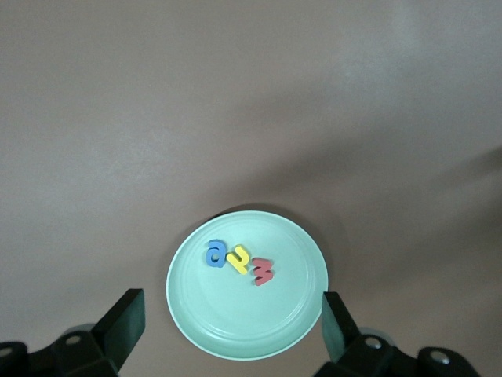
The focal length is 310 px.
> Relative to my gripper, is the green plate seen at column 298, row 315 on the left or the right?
Right, that's it.
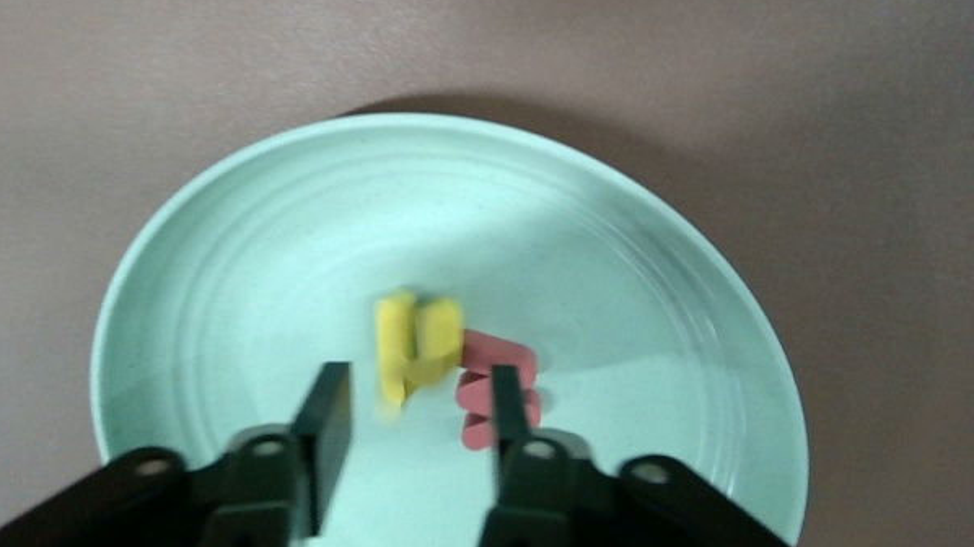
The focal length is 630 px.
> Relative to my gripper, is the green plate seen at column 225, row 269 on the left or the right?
Left, that's it.
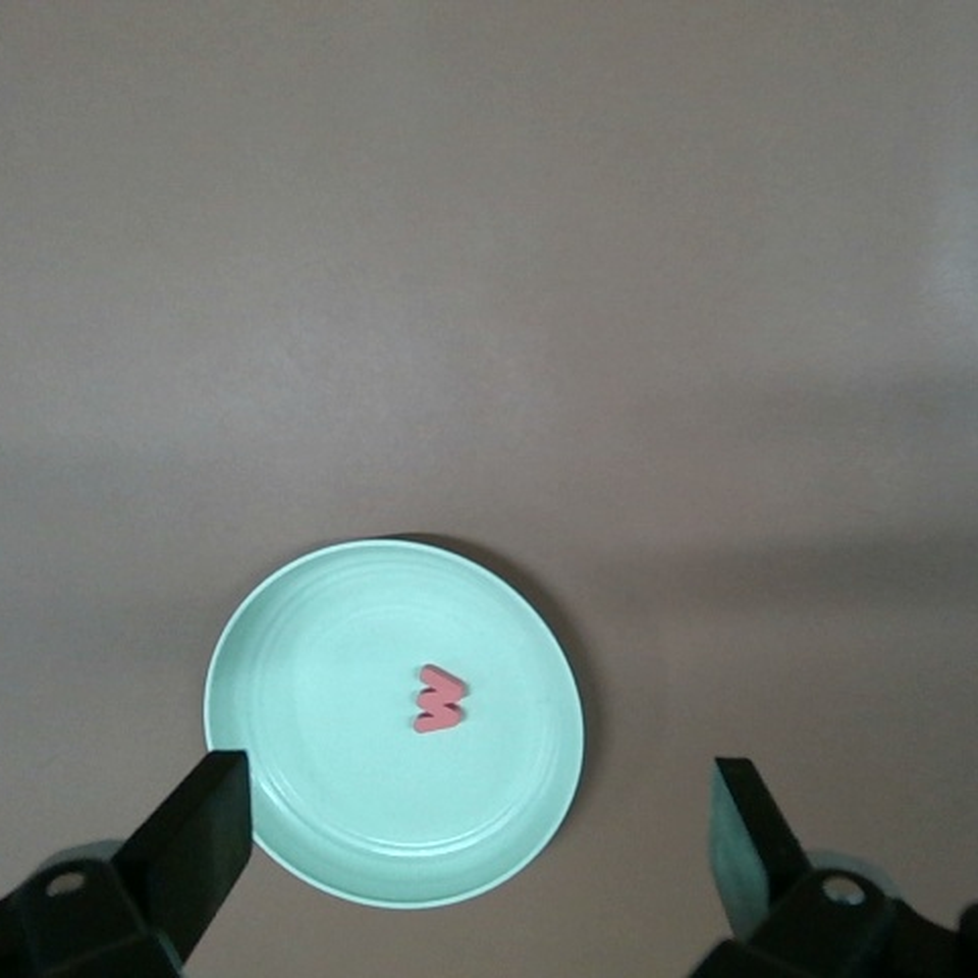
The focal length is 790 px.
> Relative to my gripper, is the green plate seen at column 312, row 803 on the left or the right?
Left, that's it.
